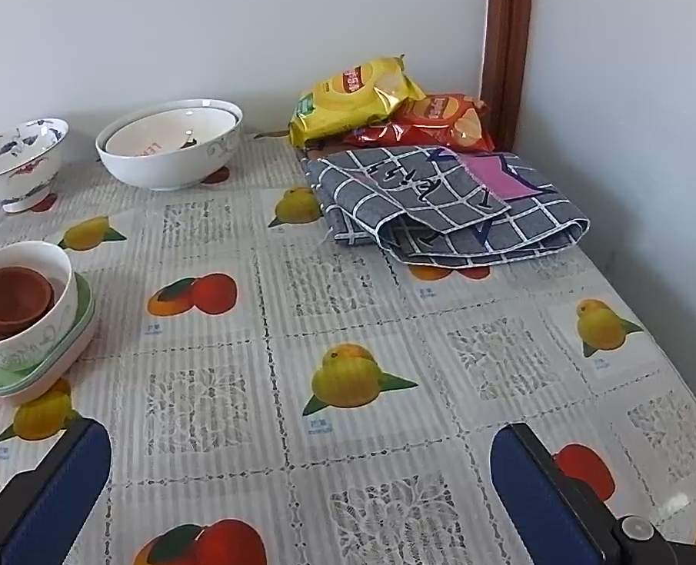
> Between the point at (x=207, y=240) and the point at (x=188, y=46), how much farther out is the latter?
12.4 centimetres
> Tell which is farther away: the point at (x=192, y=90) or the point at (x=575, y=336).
the point at (x=192, y=90)
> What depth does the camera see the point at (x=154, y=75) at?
61.5 centimetres
